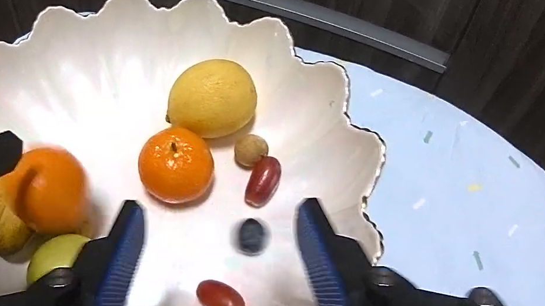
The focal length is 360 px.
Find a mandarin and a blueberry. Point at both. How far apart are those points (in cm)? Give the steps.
Mandarin: pixel (177, 164), depth ≈ 20.9 cm
Blueberry: pixel (251, 234), depth ≈ 21.0 cm
Gap in the image plane ≈ 6.1 cm
Depth gap = 21.0 - 20.9 = 0.1 cm
Straight-line distance = √(gap in the image plane² + depth gap²) = √(6.1² + 0.1²) = 6.1 cm
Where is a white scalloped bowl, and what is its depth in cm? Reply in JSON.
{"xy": [89, 82], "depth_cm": 27.6}
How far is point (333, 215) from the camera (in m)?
0.19
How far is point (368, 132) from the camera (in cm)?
19.7
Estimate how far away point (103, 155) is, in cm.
25.2
